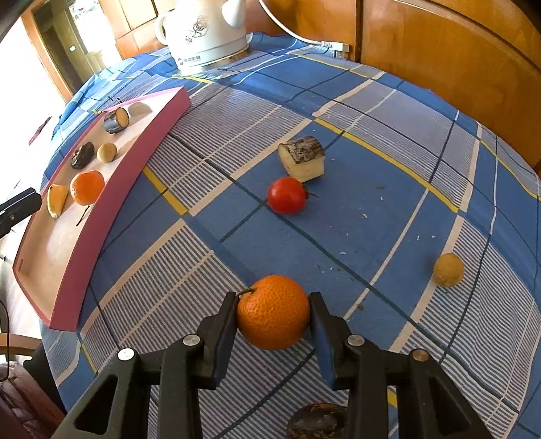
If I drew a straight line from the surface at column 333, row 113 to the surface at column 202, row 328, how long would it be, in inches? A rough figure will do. Around 9 in.
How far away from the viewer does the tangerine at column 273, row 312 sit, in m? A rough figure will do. Around 0.09 m.
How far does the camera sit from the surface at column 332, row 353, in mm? The camera is 67 mm from the surface at column 332, row 353.
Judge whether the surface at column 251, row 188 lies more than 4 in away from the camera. yes
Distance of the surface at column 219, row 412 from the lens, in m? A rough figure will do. That's 0.09 m.
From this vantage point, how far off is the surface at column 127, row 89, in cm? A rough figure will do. I'd estimate 37 cm.
